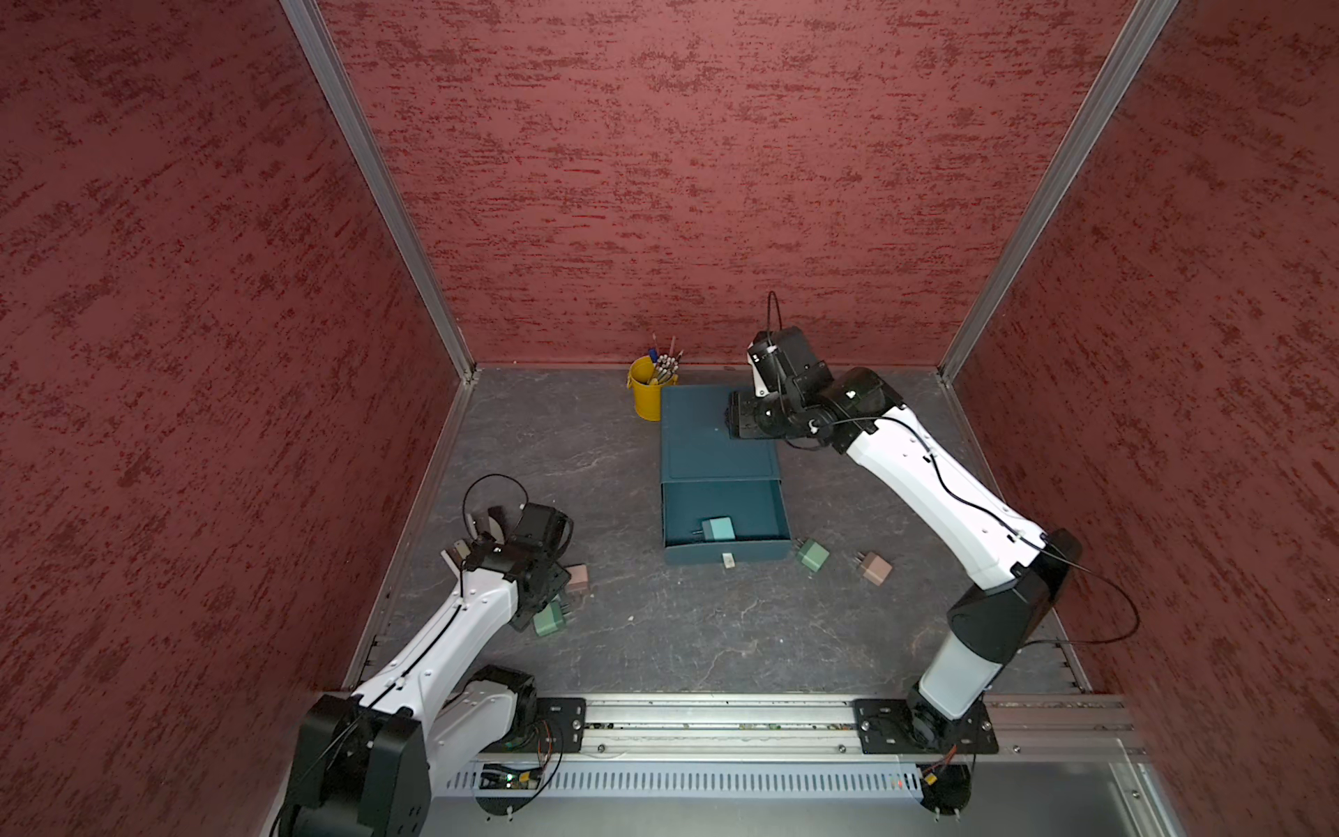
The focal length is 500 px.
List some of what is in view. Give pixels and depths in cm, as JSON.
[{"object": "pens in bucket", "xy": [667, 365], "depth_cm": 100.4}]
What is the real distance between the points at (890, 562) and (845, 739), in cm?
29.5
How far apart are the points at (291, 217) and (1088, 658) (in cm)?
141.7
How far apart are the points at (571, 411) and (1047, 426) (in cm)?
95.8
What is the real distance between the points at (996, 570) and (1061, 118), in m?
0.823
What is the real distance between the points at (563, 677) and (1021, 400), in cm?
100.4
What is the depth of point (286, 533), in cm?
71.5
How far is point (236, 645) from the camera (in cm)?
63.0
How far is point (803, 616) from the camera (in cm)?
86.2
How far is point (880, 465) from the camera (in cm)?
50.4
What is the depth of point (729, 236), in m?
0.998
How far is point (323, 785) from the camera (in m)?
0.397
